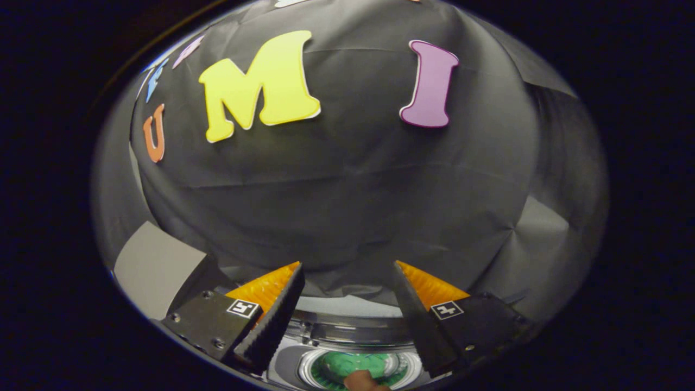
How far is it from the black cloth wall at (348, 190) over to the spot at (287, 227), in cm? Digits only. 27.3
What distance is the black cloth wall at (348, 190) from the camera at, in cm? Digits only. 48.2
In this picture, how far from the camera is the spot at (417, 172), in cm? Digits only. 44.2
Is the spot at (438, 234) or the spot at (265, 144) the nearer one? spot at (265, 144)
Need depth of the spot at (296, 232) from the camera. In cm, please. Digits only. 58.7
